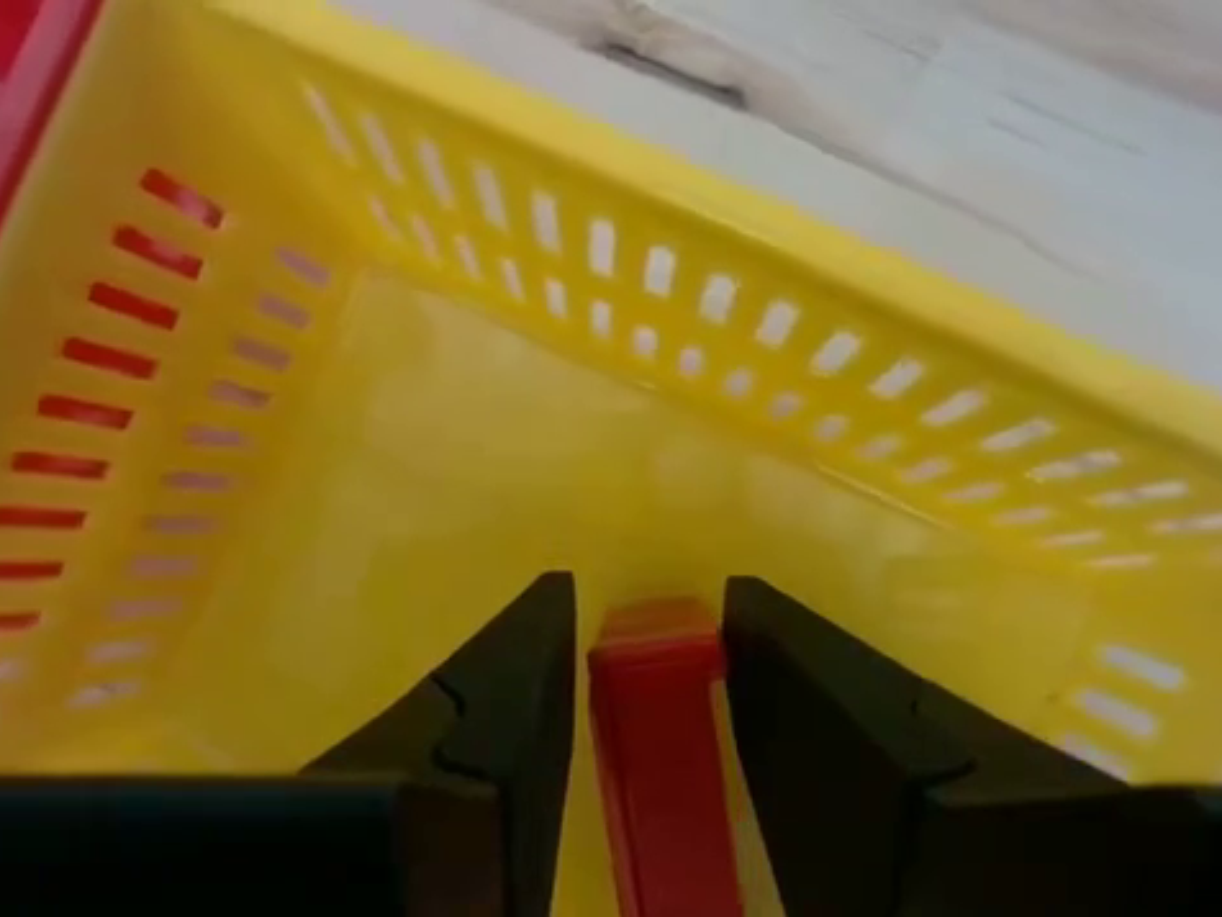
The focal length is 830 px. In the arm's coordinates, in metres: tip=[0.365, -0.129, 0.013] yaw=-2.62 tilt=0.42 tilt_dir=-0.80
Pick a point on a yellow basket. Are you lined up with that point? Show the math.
Yellow basket: pixel (524, 437)
Going straight down, the gripper lands at: (654, 607)
Offset right in the image ≈ -0.021 m
Offset up in the image ≈ 0.024 m
Image right, in the arm's axes = (cos(yaw), sin(yaw)) = (cos(-2.62), sin(-2.62)) = (-0.867, -0.498)
Image up, in the arm's axes = (-sin(yaw), cos(yaw)) = (0.498, -0.867)
Move = offset right × image right + offset up × image up = -0.021 × (-0.867, -0.498) + 0.024 × (0.498, -0.867) = (0.030, -0.010) m
New position = tip + move = (0.365, -0.129) + (0.030, -0.010) = (0.395, -0.139) m
Distance to move = √(0.030² + (-0.010)²) = 0.032 m
Lined up (within 0.02 m)? 0.032 ≥ 0.02, so no
